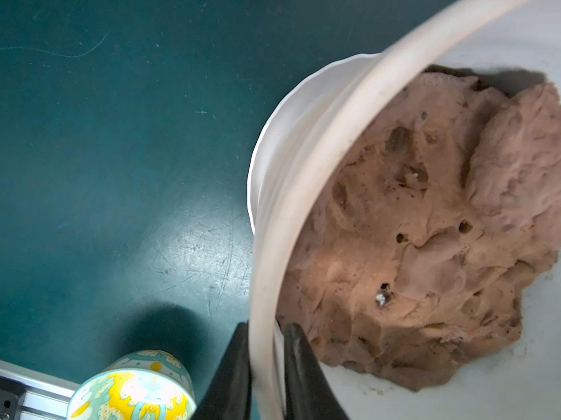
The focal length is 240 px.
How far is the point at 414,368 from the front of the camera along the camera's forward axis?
0.478 feet

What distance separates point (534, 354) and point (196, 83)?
294 mm

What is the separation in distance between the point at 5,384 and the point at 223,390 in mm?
385

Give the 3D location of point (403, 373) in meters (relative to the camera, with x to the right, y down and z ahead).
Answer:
(0.073, 0.091, 0.145)

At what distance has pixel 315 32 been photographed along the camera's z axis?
0.199 m

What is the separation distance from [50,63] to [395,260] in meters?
0.296

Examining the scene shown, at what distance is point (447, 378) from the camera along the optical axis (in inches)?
5.84

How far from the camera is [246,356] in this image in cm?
7.4

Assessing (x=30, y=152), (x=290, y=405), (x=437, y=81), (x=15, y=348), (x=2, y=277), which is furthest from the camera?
(x=15, y=348)

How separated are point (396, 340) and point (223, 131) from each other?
197mm

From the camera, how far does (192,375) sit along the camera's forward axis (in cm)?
27.8

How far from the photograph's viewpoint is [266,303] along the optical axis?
67mm

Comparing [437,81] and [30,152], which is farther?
[30,152]

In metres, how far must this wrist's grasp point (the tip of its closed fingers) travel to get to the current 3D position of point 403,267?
0.075

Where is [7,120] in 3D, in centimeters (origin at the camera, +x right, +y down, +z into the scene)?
(-24.0, -7.4, 19.5)

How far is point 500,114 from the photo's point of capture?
10.6cm

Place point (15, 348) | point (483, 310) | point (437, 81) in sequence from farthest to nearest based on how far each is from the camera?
point (15, 348), point (483, 310), point (437, 81)

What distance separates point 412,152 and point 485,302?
9.8 cm

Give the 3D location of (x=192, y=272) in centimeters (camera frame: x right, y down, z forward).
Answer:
(-9.3, 6.2, 24.5)

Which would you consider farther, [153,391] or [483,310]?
[153,391]

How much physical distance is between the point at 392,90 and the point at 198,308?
10.37 inches

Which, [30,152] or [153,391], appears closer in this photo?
[30,152]

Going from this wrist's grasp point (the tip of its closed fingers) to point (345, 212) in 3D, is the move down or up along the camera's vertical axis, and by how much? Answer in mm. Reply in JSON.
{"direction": "up", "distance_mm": 47}

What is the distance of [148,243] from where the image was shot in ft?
0.766

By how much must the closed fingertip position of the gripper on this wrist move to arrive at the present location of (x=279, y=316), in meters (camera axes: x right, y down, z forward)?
(0.003, -0.001, 0.018)

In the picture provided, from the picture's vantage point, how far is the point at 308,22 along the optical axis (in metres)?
0.197

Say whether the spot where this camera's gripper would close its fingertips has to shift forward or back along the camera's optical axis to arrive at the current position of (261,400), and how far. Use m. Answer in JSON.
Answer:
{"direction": "back", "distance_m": 0.024}
